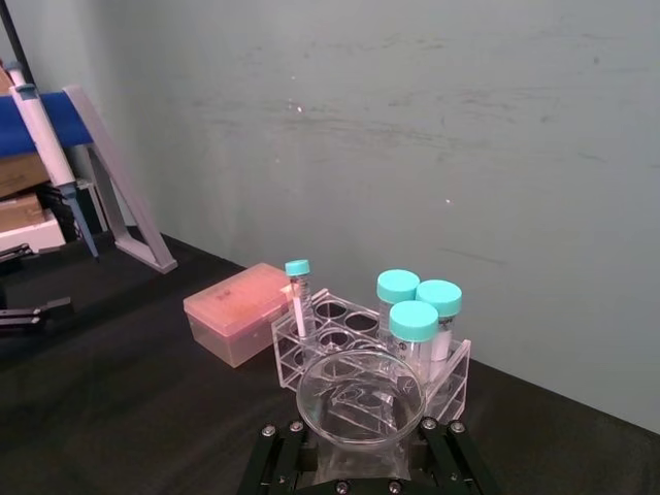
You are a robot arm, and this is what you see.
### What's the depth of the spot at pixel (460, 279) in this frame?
Around 71.7 centimeters.

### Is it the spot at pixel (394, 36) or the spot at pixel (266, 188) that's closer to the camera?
The spot at pixel (394, 36).

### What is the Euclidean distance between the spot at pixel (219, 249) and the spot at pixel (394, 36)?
Around 81.8 centimeters.

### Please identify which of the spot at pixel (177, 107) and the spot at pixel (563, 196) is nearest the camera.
The spot at pixel (563, 196).

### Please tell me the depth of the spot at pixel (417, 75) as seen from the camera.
Around 62.9 centimeters.

